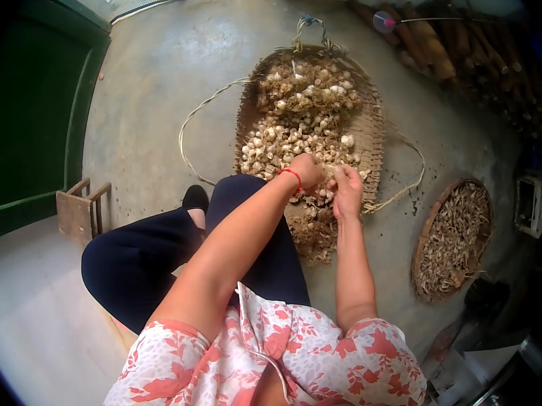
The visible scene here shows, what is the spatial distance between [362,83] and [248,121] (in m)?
0.347

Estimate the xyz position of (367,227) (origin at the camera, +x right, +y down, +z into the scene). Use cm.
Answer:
(33.3, 8.7, 66.8)

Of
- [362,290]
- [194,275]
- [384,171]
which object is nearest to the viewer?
[194,275]

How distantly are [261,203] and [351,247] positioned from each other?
0.221 metres

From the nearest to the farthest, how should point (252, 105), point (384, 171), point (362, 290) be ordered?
point (362, 290) → point (252, 105) → point (384, 171)

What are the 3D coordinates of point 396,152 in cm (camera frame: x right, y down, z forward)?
(42.8, -17.3, 60.3)

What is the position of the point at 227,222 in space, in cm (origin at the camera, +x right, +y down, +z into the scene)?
(-5.8, 2.7, 27.6)

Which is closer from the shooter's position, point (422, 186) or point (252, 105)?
point (252, 105)

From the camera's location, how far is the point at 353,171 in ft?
1.447

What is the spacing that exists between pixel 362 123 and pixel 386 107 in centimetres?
15.1

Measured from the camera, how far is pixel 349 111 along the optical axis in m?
0.555

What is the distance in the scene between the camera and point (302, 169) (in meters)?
0.361

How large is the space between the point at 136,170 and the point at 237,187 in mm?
485

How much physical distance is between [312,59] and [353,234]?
1.485 ft

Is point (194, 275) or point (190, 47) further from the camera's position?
point (190, 47)

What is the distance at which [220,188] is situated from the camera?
0.400 metres

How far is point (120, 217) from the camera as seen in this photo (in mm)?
662

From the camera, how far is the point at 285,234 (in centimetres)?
39.5

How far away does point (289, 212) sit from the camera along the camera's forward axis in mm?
659

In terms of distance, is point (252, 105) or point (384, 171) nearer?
point (252, 105)

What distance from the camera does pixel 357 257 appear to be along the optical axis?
39.2 cm

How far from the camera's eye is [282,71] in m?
0.454

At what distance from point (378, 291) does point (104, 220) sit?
1193 mm
